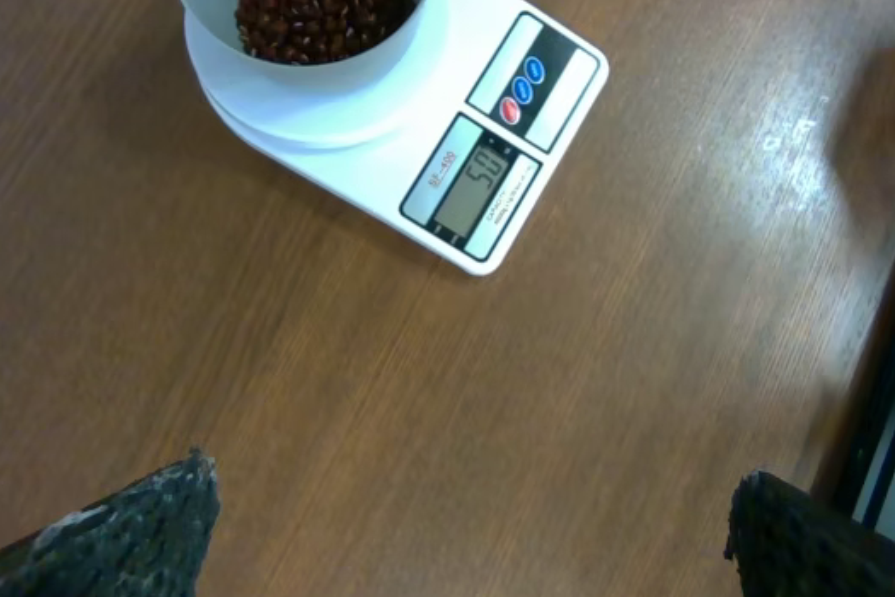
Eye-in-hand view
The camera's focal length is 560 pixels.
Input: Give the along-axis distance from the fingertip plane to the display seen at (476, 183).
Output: 23.4 cm
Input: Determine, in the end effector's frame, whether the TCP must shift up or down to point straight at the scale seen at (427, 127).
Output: Up
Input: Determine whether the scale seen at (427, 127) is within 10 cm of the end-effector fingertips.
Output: Nope
